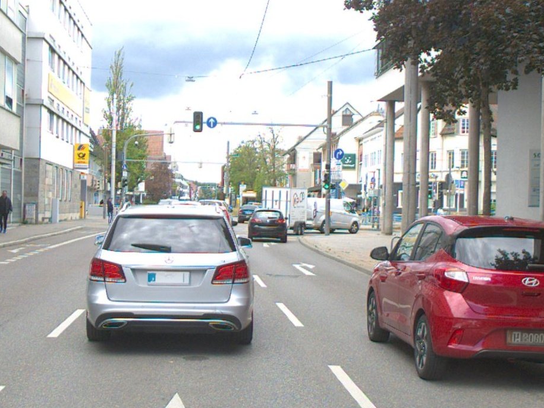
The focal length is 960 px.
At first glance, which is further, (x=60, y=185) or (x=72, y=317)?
(x=60, y=185)

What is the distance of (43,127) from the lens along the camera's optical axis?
52933 mm

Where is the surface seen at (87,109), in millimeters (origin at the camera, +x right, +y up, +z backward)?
(-14288, 7019, -73563)

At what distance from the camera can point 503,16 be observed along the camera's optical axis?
57.2 feet

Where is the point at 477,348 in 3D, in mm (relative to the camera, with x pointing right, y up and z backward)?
(1722, -1162, -8270)

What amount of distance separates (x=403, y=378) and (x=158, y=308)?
7.88ft

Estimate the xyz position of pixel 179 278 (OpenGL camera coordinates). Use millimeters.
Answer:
(-911, -698, -9467)

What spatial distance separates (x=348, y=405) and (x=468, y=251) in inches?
70.3

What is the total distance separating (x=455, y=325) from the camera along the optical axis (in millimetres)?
8275

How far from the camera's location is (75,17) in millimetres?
66562

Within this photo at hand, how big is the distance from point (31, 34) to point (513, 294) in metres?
47.8

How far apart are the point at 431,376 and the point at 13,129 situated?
124ft

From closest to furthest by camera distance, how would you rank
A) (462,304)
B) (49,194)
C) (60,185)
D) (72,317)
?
1. (462,304)
2. (72,317)
3. (49,194)
4. (60,185)

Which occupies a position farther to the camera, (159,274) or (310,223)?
(310,223)

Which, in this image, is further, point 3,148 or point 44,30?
point 44,30

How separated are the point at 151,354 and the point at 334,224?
47.8 m

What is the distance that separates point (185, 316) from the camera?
932 centimetres

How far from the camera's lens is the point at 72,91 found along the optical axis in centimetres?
6538

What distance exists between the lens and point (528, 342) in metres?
8.20

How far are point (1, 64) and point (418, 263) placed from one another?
35.2 metres

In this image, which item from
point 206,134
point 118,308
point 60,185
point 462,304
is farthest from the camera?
point 60,185

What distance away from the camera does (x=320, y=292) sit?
17.5 meters

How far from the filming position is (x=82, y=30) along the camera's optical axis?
232 feet
